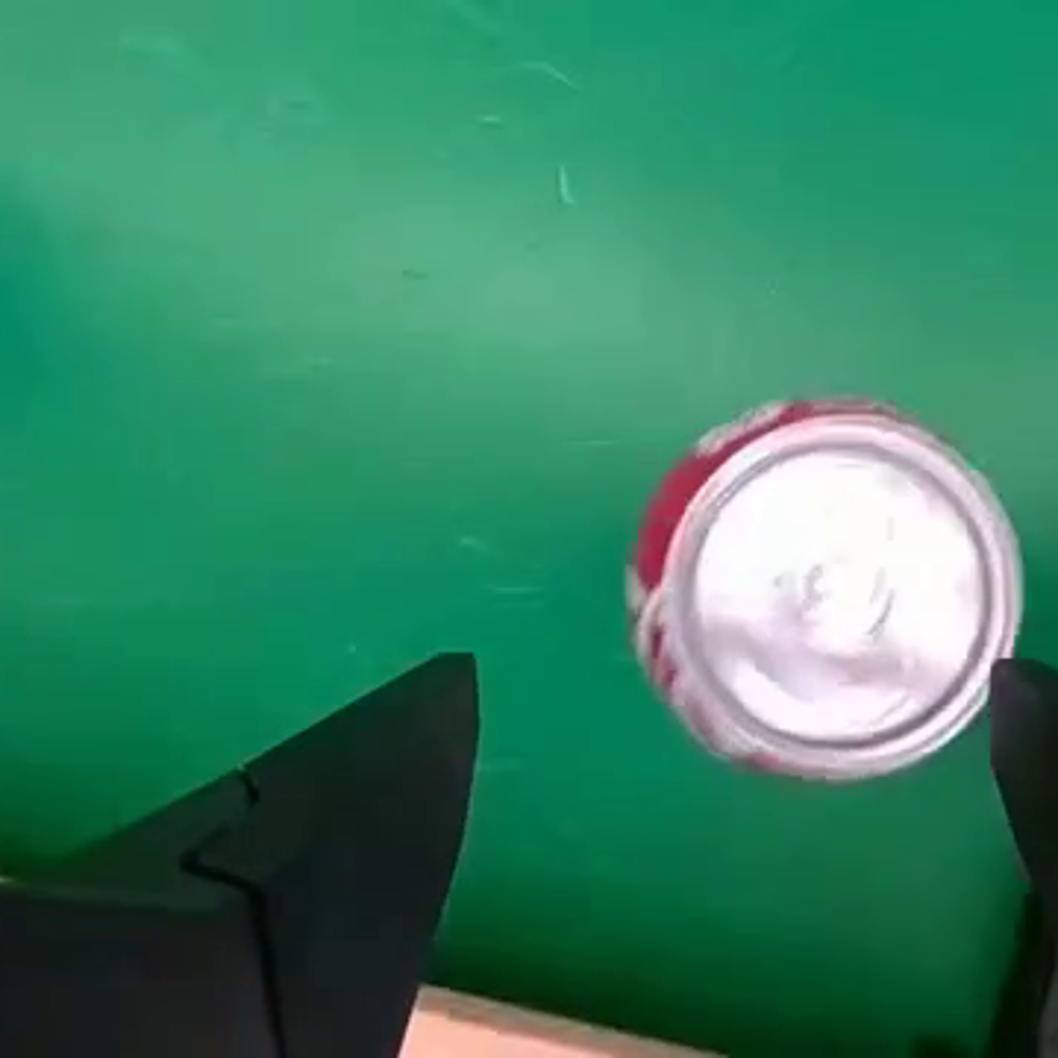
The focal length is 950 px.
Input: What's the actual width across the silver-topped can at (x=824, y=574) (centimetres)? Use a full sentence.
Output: The physical width of the silver-topped can at (x=824, y=574) comes out to 6.0 cm.
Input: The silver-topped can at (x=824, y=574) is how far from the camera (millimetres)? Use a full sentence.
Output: The silver-topped can at (x=824, y=574) sits 140 mm from the camera.
